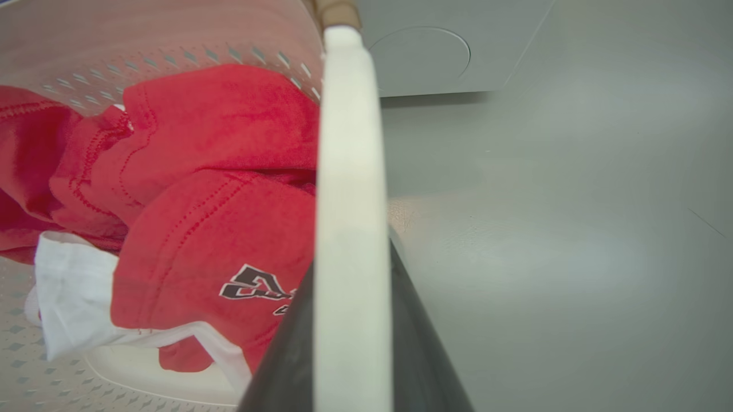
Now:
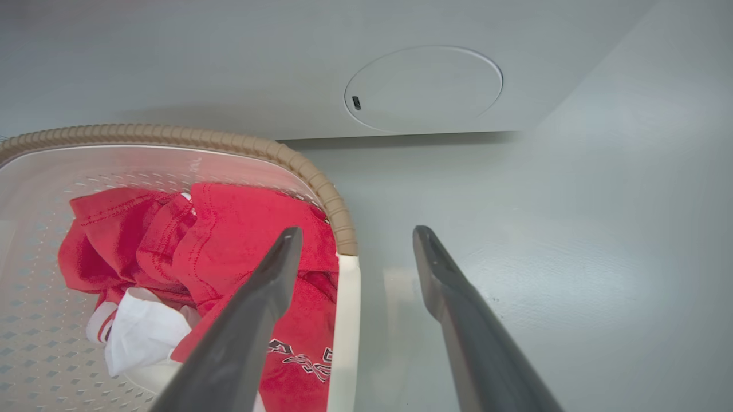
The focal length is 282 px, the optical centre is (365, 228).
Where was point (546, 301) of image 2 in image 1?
[548, 215]
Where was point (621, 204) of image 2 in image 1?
[606, 140]
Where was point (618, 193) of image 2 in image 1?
[604, 132]
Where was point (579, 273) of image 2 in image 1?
[574, 193]
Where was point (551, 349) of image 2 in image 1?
[552, 248]
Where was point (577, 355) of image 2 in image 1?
[572, 250]
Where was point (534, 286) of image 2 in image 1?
[539, 204]
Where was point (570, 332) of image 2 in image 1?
[566, 235]
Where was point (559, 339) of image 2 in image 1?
[558, 241]
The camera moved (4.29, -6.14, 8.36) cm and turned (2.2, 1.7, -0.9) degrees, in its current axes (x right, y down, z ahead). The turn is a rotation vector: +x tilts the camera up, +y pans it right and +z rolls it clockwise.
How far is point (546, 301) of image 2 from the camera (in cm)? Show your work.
Match in image 1: (548, 215)
Lens distortion: small
Without the rotation = (548, 215) rotated by (-2.2, -1.7, 0.9) degrees = (536, 229)
Disparity in y = 229 − 301 = -72 px
Pixels from centre = 229 − 228 = 1 px
Depth = (focal length × move down − pixels from centre × move ahead) / disparity = (282 × (-6.14) − 1 × 8.36) / (-72) = (-1731.48 − 8.36) / (-72) = -1739.84 / (-72) = 24.2 cm
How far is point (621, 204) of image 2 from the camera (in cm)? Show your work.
Match in image 1: (606, 140)
Lens distortion: too large to triangulate
Depth ≈ 22.8 cm
